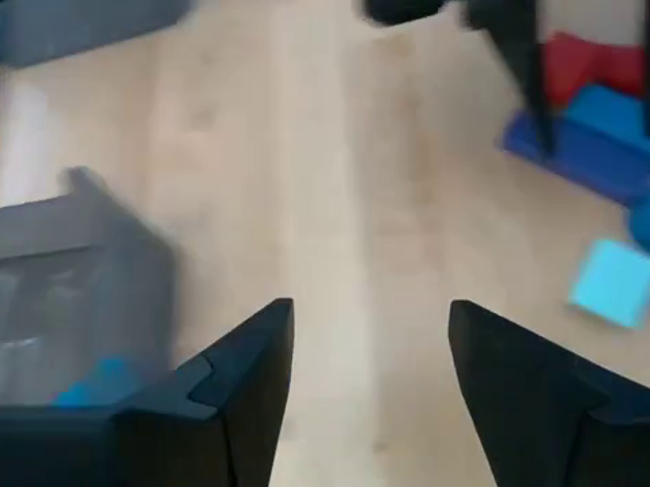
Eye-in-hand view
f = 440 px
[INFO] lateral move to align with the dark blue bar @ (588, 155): Right: 126 mm.
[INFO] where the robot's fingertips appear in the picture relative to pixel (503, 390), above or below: Above.
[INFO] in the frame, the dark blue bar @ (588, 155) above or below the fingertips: Above.
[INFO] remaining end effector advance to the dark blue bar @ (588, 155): 140 mm.
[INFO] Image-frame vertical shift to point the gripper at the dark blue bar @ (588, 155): Up.
